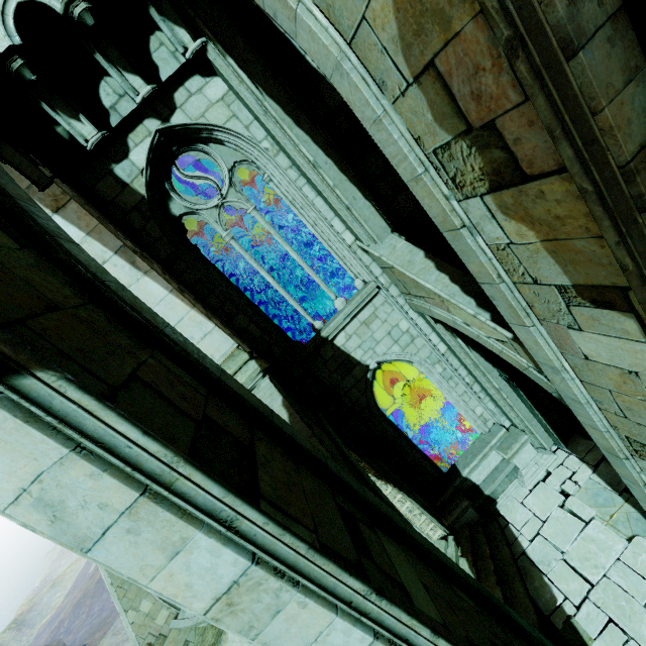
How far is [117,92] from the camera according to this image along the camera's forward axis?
5848 millimetres

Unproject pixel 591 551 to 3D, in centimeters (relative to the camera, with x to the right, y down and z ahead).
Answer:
(637, 541, 765)

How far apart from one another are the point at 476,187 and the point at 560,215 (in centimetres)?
86

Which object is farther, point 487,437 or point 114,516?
point 487,437

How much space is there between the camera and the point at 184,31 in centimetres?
575

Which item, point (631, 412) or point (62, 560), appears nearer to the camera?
point (631, 412)

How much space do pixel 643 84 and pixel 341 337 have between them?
6488 mm

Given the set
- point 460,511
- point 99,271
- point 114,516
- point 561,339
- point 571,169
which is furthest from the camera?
point 460,511

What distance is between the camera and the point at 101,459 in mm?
1787

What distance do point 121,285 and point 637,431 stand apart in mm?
7186

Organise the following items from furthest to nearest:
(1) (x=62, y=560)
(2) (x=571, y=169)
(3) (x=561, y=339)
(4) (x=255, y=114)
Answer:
(1) (x=62, y=560)
(4) (x=255, y=114)
(3) (x=561, y=339)
(2) (x=571, y=169)

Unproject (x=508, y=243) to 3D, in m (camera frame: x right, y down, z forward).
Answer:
(2.14, -0.91, 3.72)

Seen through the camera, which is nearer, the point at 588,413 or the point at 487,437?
the point at 588,413

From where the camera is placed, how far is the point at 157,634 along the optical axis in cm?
1279

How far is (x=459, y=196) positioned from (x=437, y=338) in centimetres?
552

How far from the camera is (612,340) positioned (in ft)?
12.0

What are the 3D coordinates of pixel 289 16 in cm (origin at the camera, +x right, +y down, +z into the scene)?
(-36, -327, 345)

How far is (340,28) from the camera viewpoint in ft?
10.4

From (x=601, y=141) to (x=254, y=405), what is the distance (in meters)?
3.88

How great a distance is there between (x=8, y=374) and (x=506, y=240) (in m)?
4.43

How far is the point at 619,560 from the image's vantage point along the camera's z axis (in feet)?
23.8

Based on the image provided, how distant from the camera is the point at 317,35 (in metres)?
3.35

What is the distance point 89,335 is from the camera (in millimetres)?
2465
